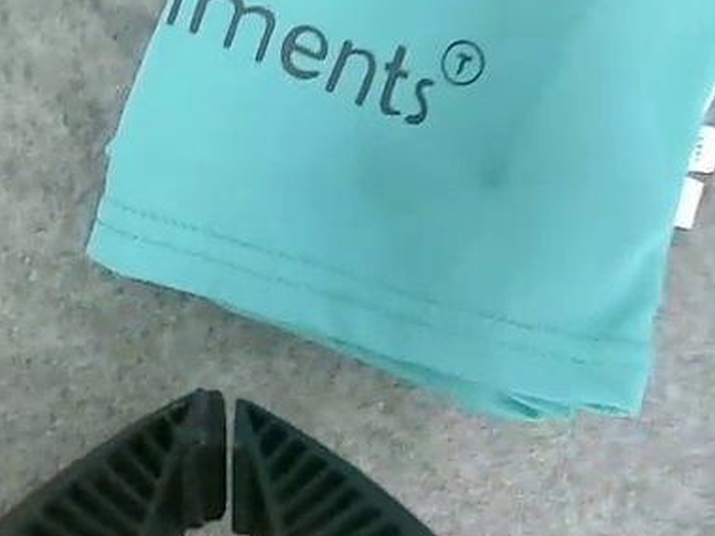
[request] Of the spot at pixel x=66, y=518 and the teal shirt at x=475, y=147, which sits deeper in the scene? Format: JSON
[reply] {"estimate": "teal shirt at x=475, y=147"}
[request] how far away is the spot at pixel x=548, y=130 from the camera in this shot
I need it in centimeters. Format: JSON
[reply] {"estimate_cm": 22.7}
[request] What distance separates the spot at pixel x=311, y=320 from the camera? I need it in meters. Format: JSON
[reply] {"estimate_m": 0.222}
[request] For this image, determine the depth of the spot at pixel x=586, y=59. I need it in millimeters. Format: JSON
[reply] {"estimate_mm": 228}
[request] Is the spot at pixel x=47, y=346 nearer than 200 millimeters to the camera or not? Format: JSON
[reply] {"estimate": false}
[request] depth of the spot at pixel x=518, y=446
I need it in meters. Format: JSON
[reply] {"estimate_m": 0.306}
